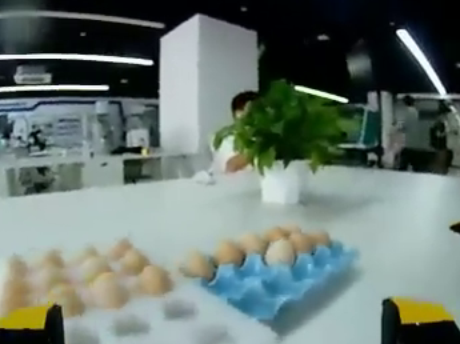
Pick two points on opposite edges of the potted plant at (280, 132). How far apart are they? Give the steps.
True size ≈ 27.6 cm
Opposite edges: (252, 101), (315, 170)
Size in the image = sqrt((315 - 252)^2 + (170 - 101)^2) = 93 px
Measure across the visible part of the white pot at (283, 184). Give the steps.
True size ≈ 14.0 cm
Opposite edges: (262, 183), (307, 183)
Size in the image = 307 - 262 = 45 px
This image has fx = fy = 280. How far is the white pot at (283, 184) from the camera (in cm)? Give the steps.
Depth = focal length * true size / size in the image = 280 * 14.0 / 45 = 87.1 cm
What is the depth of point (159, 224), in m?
0.634
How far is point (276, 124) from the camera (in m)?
0.717
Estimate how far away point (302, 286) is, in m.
0.295
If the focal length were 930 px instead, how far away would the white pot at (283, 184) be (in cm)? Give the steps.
Depth = focal length * true size / size in the image = 930 * 14.0 / 45 = 289.3 cm
